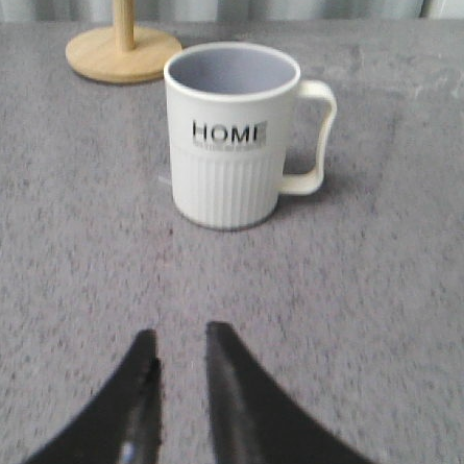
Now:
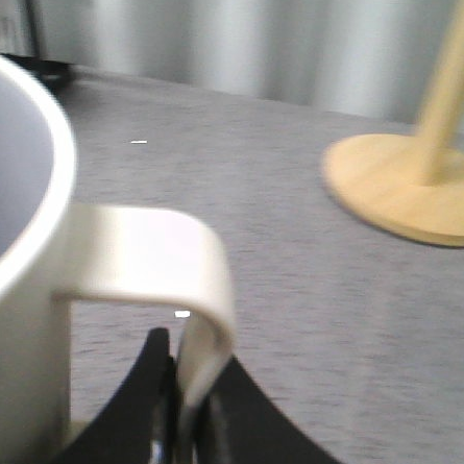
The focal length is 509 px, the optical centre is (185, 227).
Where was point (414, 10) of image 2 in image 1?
out of view
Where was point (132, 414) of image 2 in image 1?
on the gripper
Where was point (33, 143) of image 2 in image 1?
out of view
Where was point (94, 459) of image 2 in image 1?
on the gripper
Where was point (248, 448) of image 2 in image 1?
on the gripper
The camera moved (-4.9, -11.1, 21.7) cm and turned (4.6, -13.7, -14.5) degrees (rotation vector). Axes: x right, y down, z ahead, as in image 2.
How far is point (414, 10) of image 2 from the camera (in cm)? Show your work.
In image 1: out of view, so can't triangulate
Depth by eye ~ 44.7 cm
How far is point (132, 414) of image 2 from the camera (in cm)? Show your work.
In image 1: it moves with the camera, so can't triangulate
Depth by eye ~ 7.8 cm
